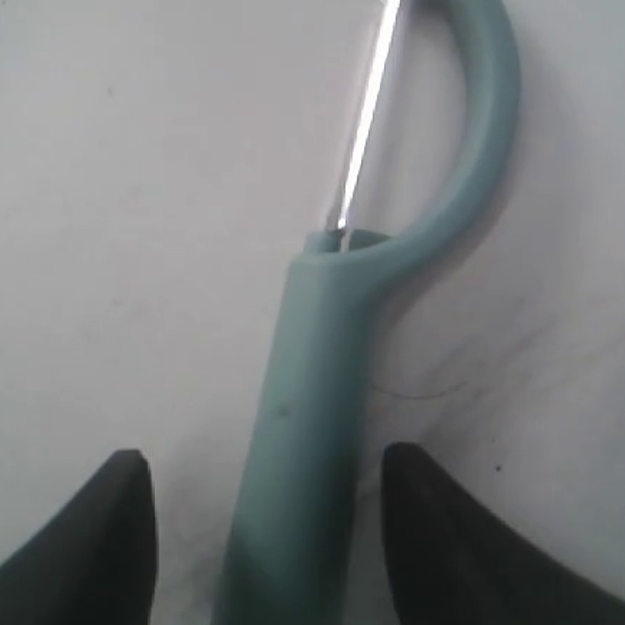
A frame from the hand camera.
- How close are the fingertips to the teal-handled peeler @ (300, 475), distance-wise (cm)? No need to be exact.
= 1
